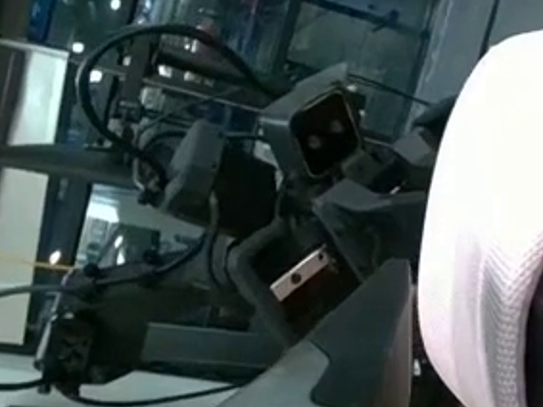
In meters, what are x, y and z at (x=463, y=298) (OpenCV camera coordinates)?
(0.032, 0.016, 0.100)

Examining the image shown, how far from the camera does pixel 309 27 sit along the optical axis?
11.640ft

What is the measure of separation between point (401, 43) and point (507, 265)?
12.103 feet

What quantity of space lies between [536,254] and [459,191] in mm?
30

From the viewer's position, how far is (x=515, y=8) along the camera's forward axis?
265.9cm

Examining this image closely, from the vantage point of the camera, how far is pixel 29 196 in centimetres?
366.3

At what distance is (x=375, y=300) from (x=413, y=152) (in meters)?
0.261

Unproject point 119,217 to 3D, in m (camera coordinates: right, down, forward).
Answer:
(-0.802, 0.074, 3.690)

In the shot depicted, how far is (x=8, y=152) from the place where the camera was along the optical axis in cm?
109.4

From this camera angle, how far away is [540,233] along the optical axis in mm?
80

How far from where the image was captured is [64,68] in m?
3.515

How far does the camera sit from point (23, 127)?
11.627 ft

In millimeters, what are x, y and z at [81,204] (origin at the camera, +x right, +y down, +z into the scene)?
(-999, 0, 3684)

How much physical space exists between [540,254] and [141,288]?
553 millimetres

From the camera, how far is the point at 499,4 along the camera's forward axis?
2.834m

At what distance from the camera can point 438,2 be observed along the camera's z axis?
353.3 cm
